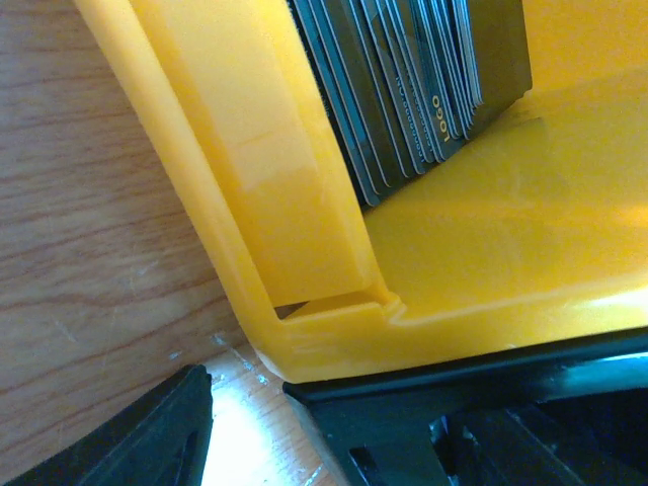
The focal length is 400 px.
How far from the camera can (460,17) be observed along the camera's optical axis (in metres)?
0.13

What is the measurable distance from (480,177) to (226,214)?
0.07 m

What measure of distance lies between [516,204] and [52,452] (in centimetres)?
10.7

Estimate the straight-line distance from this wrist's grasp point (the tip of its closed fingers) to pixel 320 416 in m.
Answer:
0.02

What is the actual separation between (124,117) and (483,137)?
0.12m

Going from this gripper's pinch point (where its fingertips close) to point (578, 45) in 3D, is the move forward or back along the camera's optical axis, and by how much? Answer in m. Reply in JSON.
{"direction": "forward", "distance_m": 0.067}

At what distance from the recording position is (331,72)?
101 mm

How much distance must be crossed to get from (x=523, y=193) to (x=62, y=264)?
97mm

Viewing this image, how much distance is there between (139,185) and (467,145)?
10.7cm

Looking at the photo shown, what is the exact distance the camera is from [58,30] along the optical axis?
0.236 feet

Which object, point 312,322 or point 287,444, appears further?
point 287,444

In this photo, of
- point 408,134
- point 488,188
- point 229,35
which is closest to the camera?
point 229,35

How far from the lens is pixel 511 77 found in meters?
0.15

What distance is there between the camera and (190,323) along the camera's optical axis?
9.0cm

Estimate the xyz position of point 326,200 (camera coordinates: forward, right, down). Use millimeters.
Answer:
(61, 1, -7)

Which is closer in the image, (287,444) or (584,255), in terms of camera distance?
(584,255)

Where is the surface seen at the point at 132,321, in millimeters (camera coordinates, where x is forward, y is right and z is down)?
(83, -40, 16)

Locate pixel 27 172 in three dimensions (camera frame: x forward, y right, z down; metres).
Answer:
(0.071, -0.053, -0.013)

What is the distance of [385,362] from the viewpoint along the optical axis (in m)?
0.07

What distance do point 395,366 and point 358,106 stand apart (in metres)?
0.07

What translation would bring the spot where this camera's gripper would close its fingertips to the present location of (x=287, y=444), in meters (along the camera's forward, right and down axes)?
(0.013, -0.011, 0.020)

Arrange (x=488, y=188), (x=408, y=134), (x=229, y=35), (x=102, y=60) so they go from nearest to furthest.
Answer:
(x=229, y=35) < (x=102, y=60) < (x=488, y=188) < (x=408, y=134)

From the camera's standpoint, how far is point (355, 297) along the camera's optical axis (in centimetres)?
6.5

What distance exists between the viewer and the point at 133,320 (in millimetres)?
83

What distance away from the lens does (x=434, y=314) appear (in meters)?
0.06

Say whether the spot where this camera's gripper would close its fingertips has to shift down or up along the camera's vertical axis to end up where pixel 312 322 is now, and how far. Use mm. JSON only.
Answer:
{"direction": "up", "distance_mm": 22}

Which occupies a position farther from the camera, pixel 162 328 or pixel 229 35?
pixel 162 328
